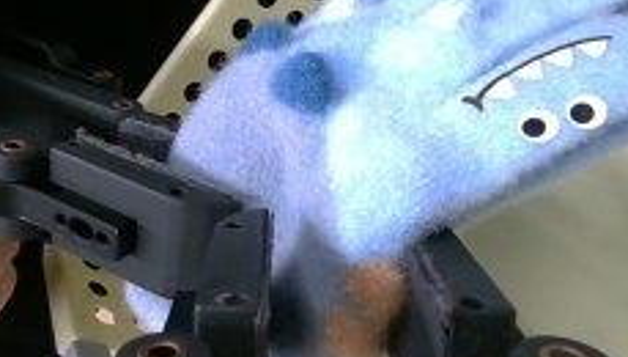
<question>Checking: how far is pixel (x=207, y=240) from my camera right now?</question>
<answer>Approx. 11.2cm</answer>
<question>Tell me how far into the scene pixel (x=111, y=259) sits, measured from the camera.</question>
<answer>Approx. 11.6cm</answer>
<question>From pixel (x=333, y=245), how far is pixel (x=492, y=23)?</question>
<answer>Approx. 5.1cm</answer>
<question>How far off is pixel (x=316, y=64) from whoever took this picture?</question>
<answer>Approx. 11.8cm</answer>
